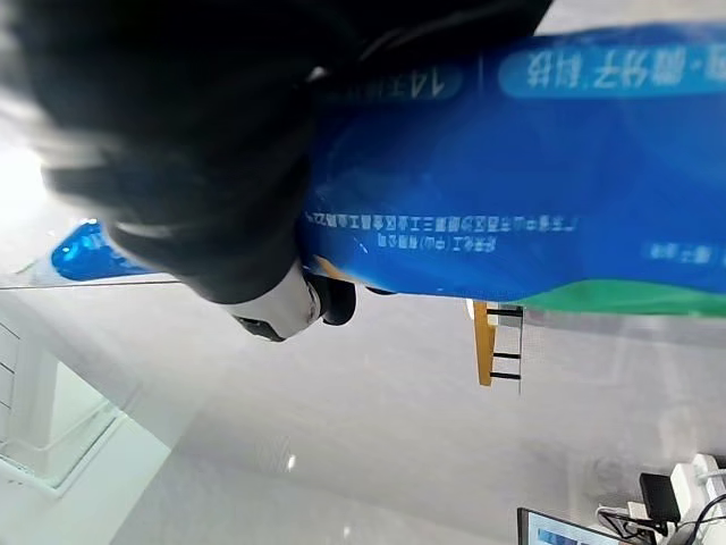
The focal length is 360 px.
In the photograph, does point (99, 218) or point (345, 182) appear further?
point (345, 182)

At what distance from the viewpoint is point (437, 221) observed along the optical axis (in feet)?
0.28

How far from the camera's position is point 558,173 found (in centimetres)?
7.5

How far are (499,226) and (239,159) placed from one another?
0.184 feet

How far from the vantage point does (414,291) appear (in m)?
0.10

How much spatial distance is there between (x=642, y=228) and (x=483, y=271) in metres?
0.03

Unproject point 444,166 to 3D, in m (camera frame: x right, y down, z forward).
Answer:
(0.022, -0.027, 0.079)

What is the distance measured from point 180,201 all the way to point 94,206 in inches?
0.72

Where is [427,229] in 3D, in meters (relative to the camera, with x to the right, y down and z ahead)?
(0.020, -0.014, 0.086)

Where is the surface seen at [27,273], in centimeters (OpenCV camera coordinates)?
(-14.5, -0.7, 16.3)

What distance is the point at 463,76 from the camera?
0.07 meters

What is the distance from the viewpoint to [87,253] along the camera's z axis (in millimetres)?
113

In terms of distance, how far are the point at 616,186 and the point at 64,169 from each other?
103mm

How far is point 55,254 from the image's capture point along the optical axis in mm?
131

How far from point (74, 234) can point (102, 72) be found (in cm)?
9.3

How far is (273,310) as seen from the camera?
9.6cm

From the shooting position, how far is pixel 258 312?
3.76 inches

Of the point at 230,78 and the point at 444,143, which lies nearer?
the point at 230,78

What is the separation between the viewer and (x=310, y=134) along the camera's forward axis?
0.232ft

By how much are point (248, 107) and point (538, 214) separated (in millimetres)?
62

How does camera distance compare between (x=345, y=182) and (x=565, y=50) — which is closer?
(x=565, y=50)
